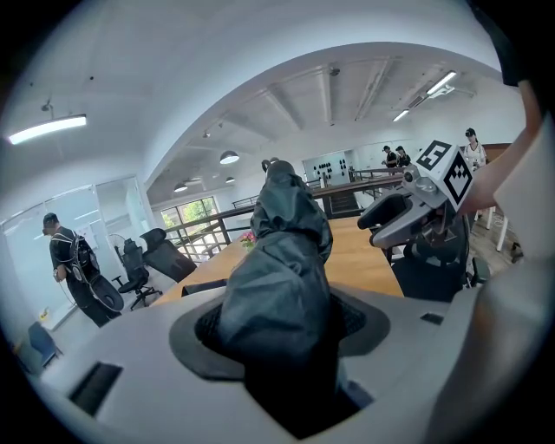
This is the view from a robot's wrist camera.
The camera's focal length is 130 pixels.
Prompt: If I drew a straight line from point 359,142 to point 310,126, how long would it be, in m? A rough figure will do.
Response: 2.22 metres

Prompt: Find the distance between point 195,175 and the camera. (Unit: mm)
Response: 5024 millimetres

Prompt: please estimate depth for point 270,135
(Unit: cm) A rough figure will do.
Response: 501 centimetres

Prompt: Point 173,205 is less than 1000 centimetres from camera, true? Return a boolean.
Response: true

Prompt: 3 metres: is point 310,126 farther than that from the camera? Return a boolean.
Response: true

